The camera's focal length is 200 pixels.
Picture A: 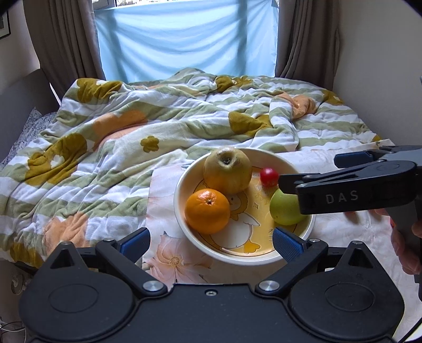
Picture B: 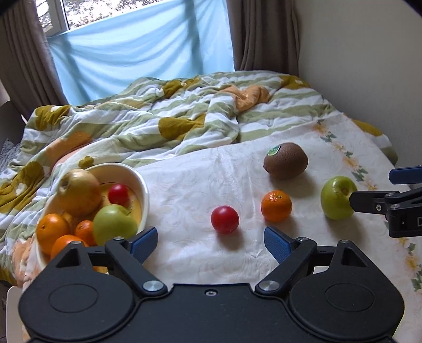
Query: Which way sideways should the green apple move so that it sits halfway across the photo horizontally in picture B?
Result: Left
